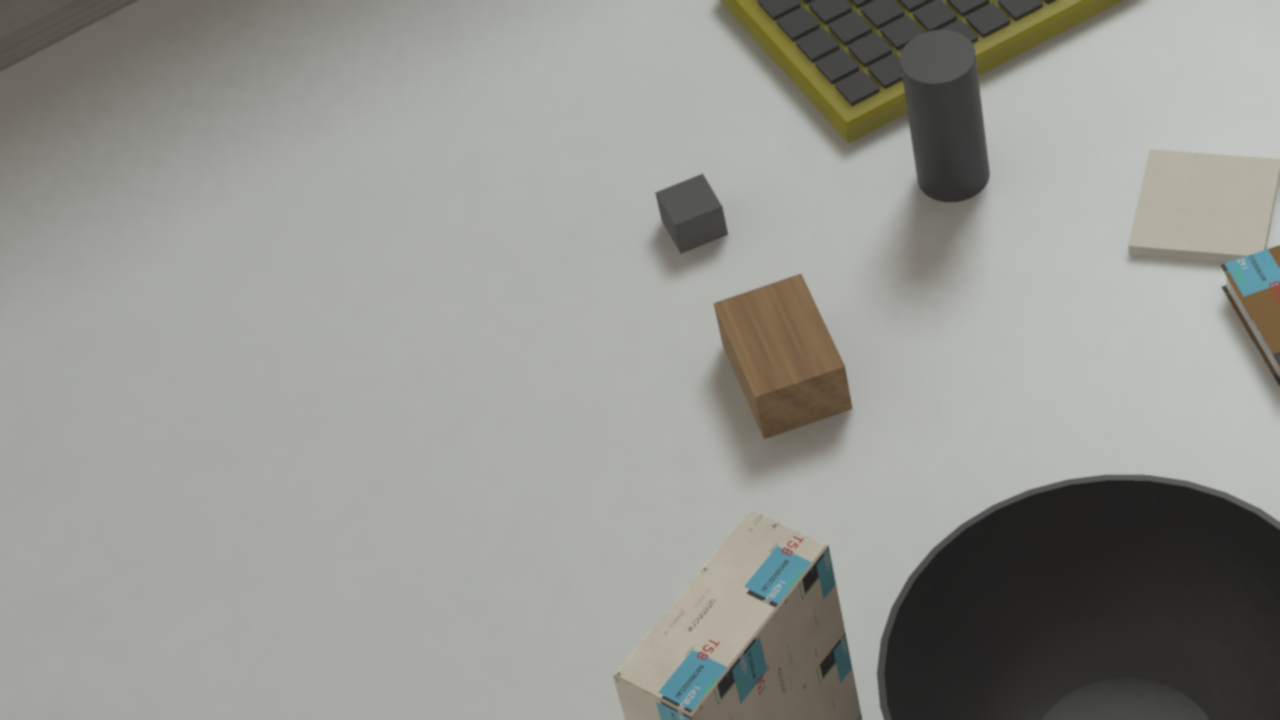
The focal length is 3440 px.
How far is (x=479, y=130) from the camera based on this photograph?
173.0cm

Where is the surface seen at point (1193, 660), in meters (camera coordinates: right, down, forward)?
(0.232, 0.126, 1.444)

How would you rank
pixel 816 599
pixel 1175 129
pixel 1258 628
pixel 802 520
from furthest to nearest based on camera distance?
pixel 1175 129 → pixel 802 520 → pixel 1258 628 → pixel 816 599

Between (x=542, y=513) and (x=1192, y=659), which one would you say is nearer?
(x=1192, y=659)

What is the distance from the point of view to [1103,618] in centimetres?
145.6

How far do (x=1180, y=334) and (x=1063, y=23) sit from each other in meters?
0.207

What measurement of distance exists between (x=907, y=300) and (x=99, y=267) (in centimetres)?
40.6

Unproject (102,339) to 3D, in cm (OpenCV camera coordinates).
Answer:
(-26.2, -1.0, 167.8)

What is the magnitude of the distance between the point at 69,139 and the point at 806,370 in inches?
17.58

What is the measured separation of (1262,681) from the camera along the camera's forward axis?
142.2 cm

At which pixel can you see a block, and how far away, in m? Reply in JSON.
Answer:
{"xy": [783, 356], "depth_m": 1.560}

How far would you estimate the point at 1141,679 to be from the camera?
1447 mm

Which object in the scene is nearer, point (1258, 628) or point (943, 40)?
point (1258, 628)

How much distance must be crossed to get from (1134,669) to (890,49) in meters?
0.385

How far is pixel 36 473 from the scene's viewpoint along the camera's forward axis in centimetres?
162.8

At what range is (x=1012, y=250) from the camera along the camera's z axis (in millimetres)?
1621

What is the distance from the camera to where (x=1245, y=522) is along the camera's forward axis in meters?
1.417

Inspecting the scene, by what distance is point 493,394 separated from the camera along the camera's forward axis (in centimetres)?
161.4
